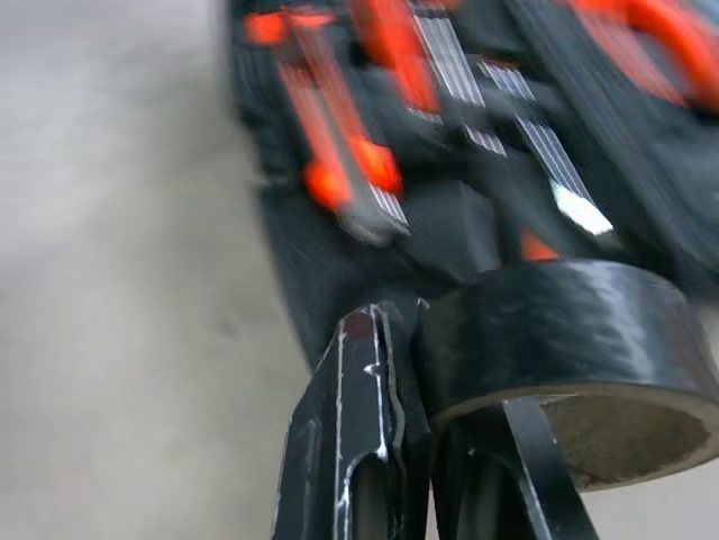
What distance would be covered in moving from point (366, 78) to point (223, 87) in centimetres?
7.8

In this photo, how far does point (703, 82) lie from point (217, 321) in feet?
0.72

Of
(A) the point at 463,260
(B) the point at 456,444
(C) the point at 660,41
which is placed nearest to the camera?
(B) the point at 456,444

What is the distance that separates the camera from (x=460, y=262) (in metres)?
0.15

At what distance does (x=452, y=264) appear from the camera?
0.15 metres

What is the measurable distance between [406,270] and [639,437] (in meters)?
0.09

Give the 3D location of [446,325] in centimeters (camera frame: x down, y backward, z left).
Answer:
(0.8, -6.6, -1.4)

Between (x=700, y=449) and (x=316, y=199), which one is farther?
(x=316, y=199)

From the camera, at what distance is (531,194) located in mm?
167

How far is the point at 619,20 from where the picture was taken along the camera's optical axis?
198 mm

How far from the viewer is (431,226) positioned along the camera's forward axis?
15.6 centimetres

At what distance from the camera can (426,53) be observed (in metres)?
0.19

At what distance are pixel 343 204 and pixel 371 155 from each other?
0.97 inches

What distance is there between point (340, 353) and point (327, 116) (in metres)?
0.14

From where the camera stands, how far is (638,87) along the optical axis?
7.05 inches

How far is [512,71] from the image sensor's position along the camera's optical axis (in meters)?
0.19

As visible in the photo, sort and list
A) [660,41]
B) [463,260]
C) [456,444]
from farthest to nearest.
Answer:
[660,41]
[463,260]
[456,444]

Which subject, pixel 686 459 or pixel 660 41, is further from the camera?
pixel 660 41

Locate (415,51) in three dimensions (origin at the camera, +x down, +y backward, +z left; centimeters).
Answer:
(-9.7, -19.1, -2.7)

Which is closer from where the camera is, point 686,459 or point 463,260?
point 686,459

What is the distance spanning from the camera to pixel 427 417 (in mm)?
62

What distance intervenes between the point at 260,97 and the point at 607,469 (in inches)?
7.53

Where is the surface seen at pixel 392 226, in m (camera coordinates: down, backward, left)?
(-0.016, -0.156, -0.014)
